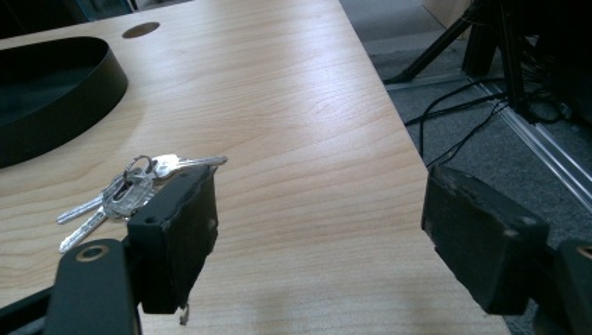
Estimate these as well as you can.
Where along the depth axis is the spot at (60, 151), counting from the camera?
approximately 8.6 in

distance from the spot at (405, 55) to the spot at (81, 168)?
approximately 56.7 in

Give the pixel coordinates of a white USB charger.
not in the image

